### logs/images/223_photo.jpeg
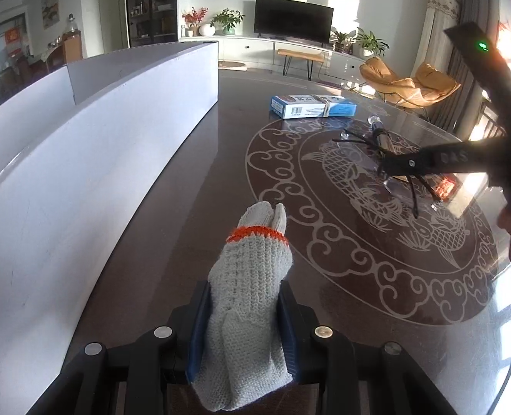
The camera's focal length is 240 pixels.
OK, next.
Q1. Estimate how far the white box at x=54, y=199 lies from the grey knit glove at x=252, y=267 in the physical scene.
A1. 10.5 centimetres

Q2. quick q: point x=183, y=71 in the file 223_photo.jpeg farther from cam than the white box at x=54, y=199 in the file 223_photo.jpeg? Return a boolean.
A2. True

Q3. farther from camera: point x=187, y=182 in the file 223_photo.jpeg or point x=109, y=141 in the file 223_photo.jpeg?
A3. Point x=187, y=182 in the file 223_photo.jpeg

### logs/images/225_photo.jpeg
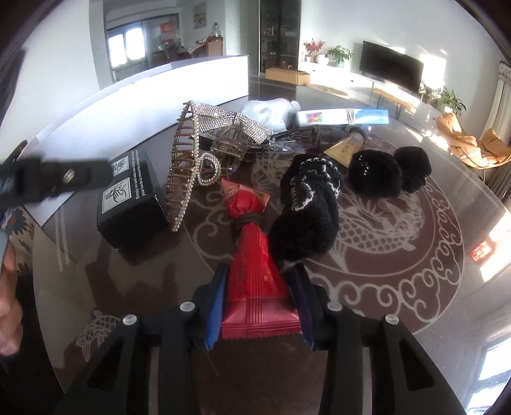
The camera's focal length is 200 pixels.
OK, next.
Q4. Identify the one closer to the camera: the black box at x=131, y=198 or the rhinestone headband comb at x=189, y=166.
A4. The black box

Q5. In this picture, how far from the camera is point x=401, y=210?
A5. 16.7 centimetres

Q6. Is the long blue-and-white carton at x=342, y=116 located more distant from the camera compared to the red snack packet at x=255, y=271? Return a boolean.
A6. True

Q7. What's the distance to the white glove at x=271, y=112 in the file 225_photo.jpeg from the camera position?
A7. 21.9 centimetres

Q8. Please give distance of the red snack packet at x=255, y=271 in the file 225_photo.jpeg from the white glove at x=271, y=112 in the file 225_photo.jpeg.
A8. 20.0 centimetres

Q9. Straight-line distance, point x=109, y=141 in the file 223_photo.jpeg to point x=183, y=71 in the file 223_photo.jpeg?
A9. 12.7 centimetres

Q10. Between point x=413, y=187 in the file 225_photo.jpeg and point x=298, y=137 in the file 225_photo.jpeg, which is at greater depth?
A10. Point x=298, y=137 in the file 225_photo.jpeg

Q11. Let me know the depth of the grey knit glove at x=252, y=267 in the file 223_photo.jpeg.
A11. 10.7 centimetres

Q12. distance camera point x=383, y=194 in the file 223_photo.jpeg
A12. 22.5 centimetres

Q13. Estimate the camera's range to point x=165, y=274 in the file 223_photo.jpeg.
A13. 14.3 centimetres

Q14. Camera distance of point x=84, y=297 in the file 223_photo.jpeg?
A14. 11.5 centimetres

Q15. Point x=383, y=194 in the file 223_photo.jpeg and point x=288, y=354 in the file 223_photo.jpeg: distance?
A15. 20.7 centimetres

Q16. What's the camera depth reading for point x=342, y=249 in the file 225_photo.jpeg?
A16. 14.1 centimetres

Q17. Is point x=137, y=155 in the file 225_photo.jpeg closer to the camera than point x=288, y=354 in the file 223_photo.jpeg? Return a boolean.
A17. False

